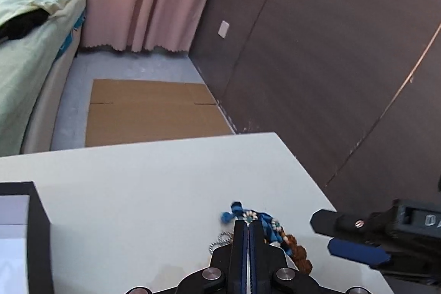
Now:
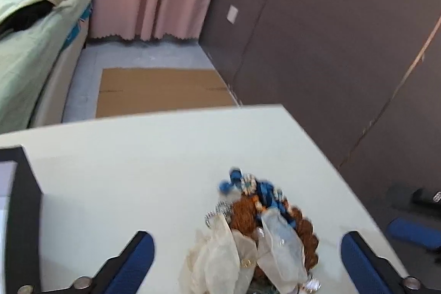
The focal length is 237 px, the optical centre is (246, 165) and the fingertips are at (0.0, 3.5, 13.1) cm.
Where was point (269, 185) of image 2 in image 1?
[267, 217]
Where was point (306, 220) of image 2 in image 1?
[300, 247]
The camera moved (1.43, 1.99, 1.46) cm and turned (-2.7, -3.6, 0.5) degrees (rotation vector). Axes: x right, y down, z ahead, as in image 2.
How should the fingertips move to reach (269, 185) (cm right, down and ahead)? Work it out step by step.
Match in image 1: (267, 217)
Lens distortion: small
Without the rotation = (267, 217) rotated by (2.7, 3.6, -0.5) degrees = (282, 206)
Disparity in y = 206 - 185 = 21 px
Pixels from centre = 206 - 165 = 41 px
Depth = (focal length * move down - pixels from centre * move ahead) / disparity = (237 * 1.99 - 41 * 1.46) / 21 = (471.63 - 59.86) / 21 = 411.77 / 21 = 19.6 cm
Right of the camera = (x - centre x) * depth / focal length = (269 - 246) * 19.6 / 237 = 1.9 cm
Down from the camera = (y - centre y) * depth / focal length = (185 - 165) * 19.6 / 237 = 1.7 cm
Offset = (right, down, depth) - fingertips = (1.9, 1.7, 19.6) - (0.0, 3.5, 13.1) = (1.9, -1.8, 6.5) cm
Between the fingers? no
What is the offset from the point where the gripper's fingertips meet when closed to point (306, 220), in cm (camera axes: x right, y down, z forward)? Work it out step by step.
Match in image 1: (300, 247)
Lens distortion: too large to triangulate
Depth by eye ≈ 20.8 cm
Right of the camera ≈ 5.5 cm
Down from the camera ≈ 5.1 cm
Offset = (right, down, depth) - fingertips = (5.5, 5.1, 20.8) - (0.0, 3.5, 13.1) = (5.5, 1.6, 7.7) cm
Between the fingers? no
